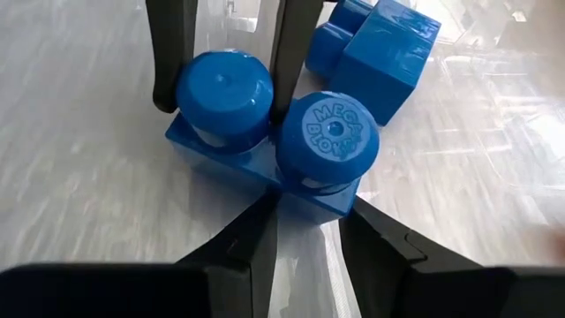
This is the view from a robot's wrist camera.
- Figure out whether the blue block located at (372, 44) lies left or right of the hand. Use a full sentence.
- Horizontally, the blue block located at (372, 44) is offset from the gripper to the right.
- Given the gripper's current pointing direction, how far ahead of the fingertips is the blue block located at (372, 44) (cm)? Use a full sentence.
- For the fingertips to be even with the blue block located at (372, 44), the arm must advance 5.3 centimeters.
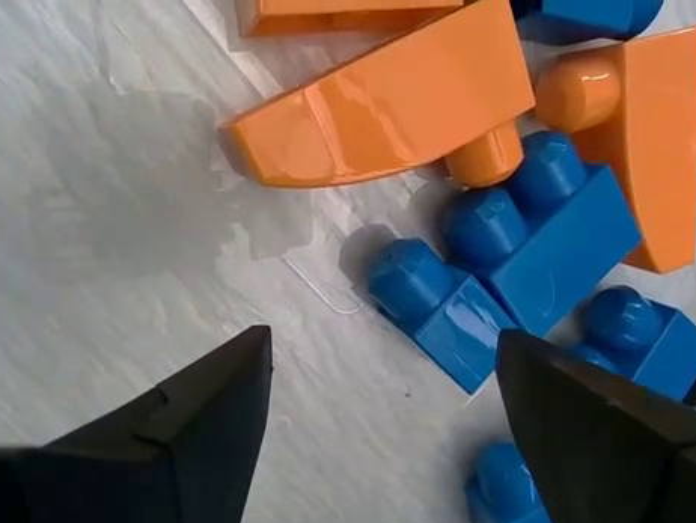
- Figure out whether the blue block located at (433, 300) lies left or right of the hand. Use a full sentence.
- Horizontally, the blue block located at (433, 300) is offset from the gripper to the right.
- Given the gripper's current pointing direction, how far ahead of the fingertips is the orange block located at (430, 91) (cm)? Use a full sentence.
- For the fingertips to be even with the orange block located at (430, 91), the arm must advance 6.4 centimeters.
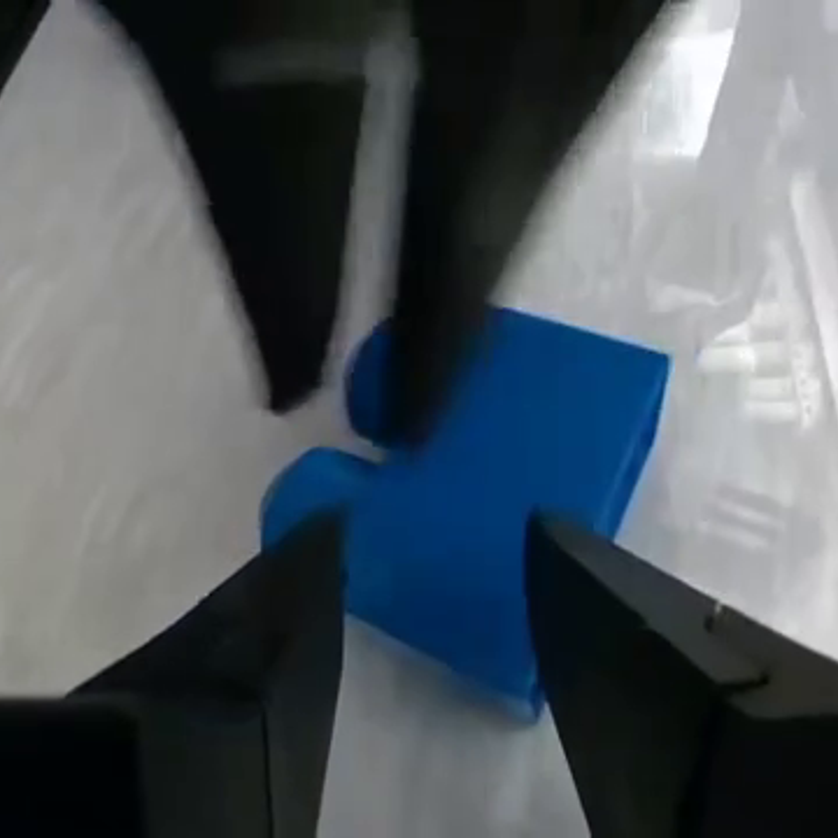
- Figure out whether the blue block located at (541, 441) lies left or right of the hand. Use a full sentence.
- Horizontally, the blue block located at (541, 441) is offset from the gripper to the right.
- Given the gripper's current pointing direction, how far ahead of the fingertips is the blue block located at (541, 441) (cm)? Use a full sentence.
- For the fingertips to be even with the blue block located at (541, 441), the arm must advance 1.5 centimeters.
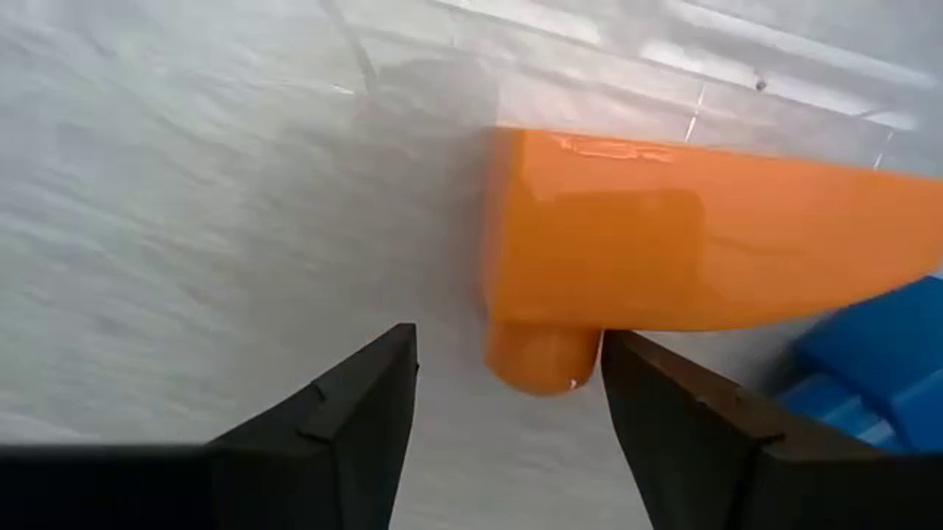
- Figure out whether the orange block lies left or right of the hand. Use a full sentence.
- Horizontally, the orange block is offset from the gripper to the right.
